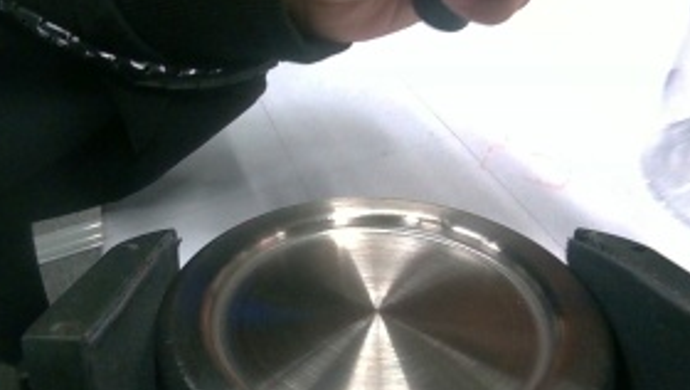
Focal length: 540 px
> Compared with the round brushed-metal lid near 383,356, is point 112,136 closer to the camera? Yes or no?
no
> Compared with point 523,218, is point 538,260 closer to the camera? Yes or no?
yes
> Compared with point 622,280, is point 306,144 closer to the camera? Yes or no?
no
